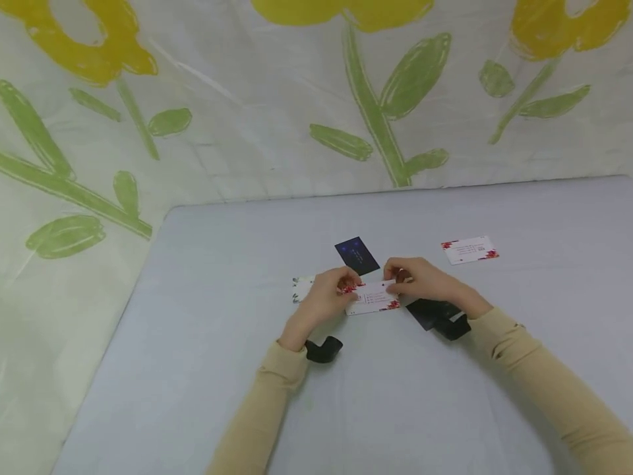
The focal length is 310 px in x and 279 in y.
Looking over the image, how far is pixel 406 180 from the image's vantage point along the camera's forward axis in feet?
2.053

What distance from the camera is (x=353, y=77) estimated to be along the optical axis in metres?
0.442

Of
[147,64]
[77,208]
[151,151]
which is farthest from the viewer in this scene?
[151,151]

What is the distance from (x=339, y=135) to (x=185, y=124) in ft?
0.840

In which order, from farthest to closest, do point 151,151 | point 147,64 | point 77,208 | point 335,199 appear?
1. point 335,199
2. point 151,151
3. point 77,208
4. point 147,64

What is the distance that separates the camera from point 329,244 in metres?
0.612

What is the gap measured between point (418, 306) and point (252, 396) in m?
0.290

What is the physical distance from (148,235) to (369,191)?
472 mm

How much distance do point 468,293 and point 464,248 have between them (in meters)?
0.174

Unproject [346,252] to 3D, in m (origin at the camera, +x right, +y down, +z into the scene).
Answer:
(0.059, 0.031, 0.595)

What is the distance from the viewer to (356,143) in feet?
1.770

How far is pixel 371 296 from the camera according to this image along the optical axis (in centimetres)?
50.8

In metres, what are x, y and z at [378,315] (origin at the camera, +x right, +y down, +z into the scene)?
(0.102, 0.142, 0.506)

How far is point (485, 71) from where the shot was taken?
0.419 metres

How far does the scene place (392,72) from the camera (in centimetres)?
42.0

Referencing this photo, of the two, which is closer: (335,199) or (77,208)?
(77,208)

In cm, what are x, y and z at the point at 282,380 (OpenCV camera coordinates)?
(-4.1, 19.8, 39.1)

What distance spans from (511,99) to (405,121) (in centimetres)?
15.6

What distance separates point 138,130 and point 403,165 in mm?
468

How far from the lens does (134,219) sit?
2.080ft

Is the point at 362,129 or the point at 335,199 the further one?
the point at 335,199

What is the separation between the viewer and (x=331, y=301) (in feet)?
1.472

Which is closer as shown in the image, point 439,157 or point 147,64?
point 147,64
